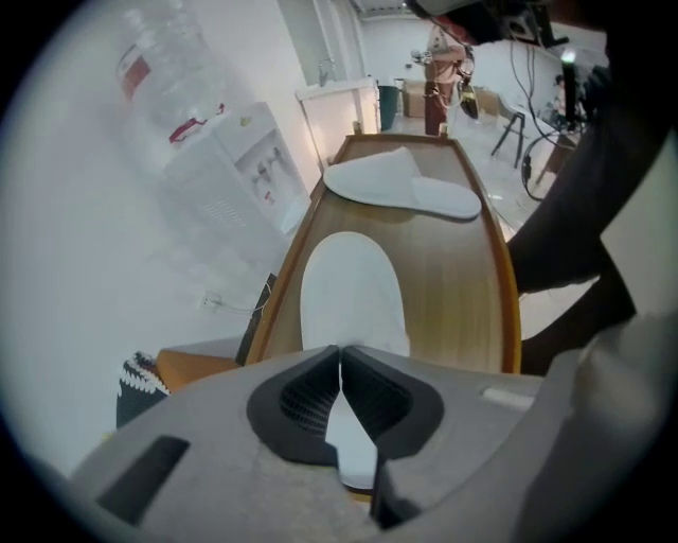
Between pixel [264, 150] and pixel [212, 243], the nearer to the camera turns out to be pixel [264, 150].
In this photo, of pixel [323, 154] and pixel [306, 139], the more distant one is pixel [323, 154].
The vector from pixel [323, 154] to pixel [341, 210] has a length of 1.312 meters.
